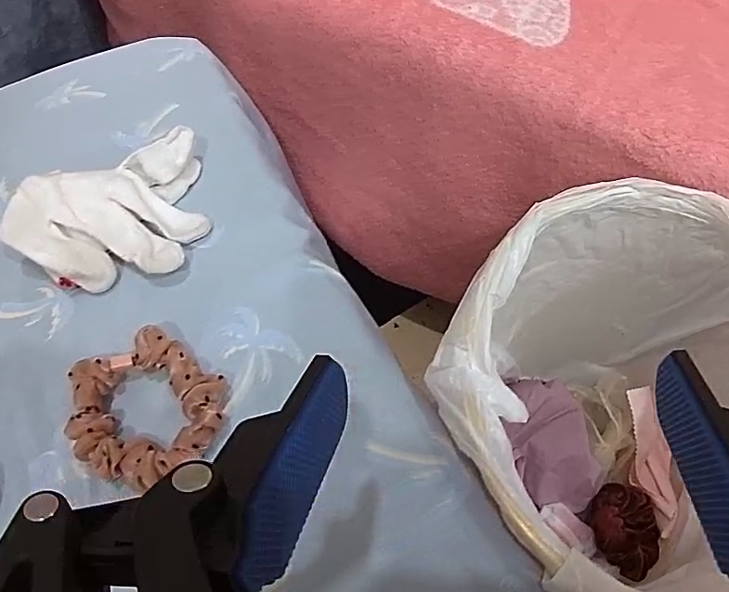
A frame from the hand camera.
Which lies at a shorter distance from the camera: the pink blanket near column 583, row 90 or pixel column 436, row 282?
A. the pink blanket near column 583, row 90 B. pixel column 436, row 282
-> A
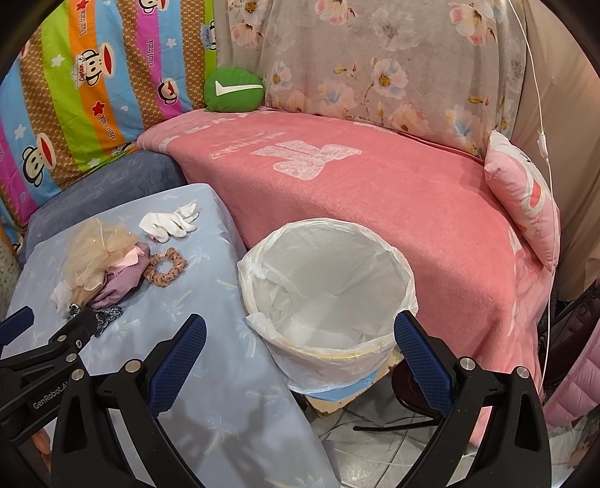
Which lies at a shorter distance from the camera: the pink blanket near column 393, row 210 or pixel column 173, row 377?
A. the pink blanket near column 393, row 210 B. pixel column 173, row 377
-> B
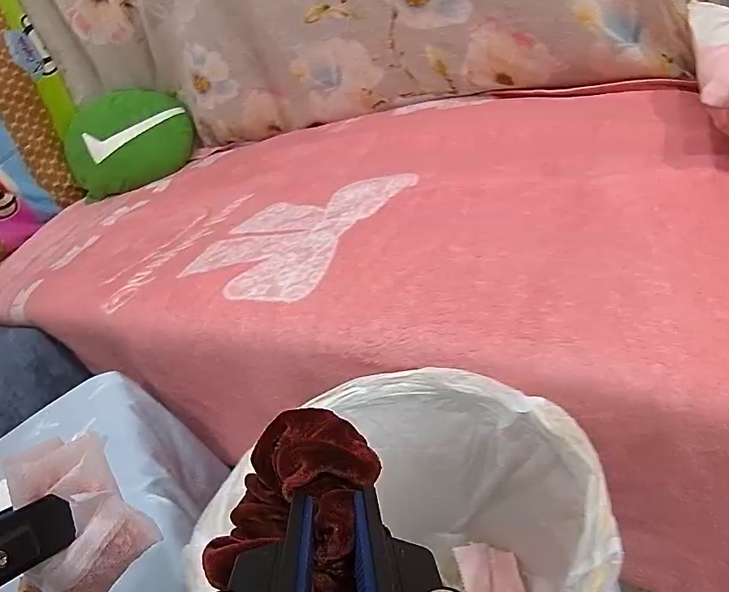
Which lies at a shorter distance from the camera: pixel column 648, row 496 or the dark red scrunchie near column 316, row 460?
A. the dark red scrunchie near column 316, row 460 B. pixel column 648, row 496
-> A
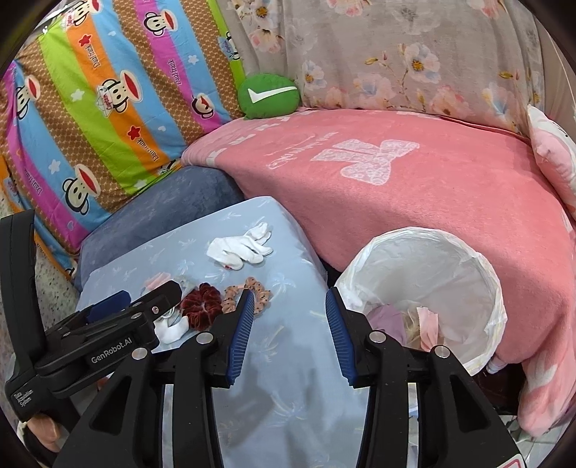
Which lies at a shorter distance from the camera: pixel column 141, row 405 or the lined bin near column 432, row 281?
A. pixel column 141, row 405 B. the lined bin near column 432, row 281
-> A
